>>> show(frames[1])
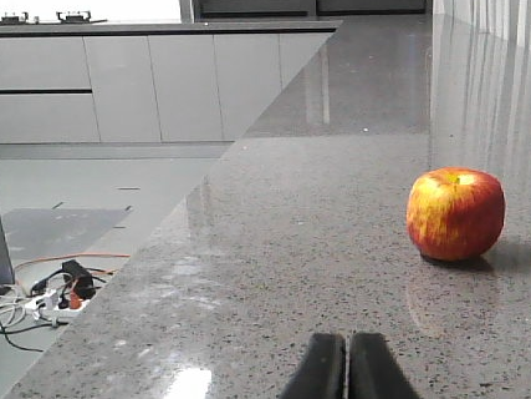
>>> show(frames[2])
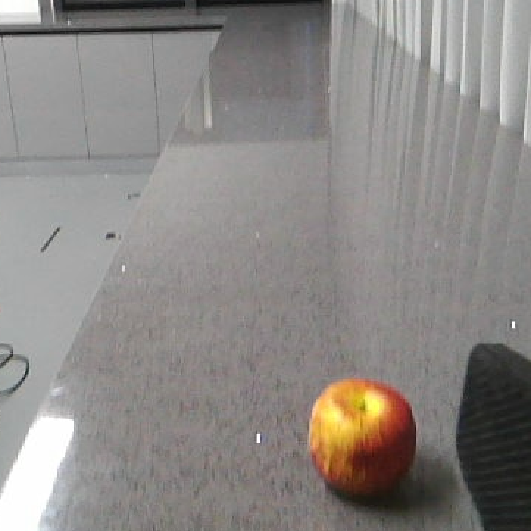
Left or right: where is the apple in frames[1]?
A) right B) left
A)

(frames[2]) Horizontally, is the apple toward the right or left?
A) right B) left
A)

